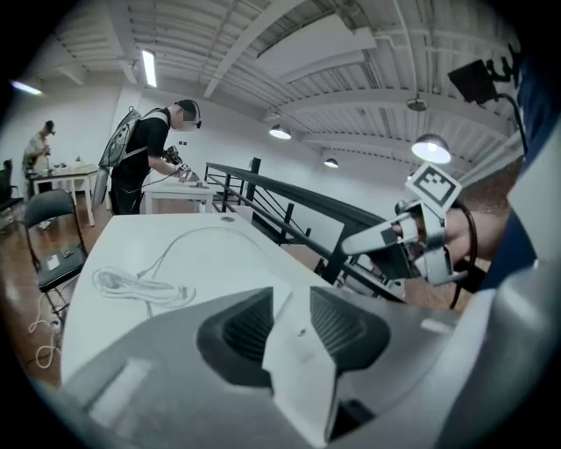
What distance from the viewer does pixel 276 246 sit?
0.499m

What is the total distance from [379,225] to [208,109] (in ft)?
13.880

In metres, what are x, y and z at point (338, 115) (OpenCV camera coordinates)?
(1.320, -2.620, 2.556)

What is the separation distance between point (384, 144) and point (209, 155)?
184.37 inches

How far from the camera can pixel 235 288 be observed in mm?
271

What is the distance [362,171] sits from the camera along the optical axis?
4342mm

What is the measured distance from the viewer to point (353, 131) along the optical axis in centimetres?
307.8

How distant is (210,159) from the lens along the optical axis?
3.099 metres

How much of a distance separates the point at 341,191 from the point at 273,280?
17.395ft

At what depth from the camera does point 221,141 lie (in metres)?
3.046

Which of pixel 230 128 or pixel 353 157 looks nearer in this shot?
pixel 230 128

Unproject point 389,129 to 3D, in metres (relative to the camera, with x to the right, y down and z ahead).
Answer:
(2.452, -2.182, 2.198)

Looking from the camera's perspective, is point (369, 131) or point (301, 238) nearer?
point (301, 238)

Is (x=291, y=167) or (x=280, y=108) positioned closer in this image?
(x=280, y=108)

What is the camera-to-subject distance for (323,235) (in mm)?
4891

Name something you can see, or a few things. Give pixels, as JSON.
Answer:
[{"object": "person", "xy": [153, 157]}]

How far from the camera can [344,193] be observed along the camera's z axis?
483.0 centimetres

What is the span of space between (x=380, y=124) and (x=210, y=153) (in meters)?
4.276
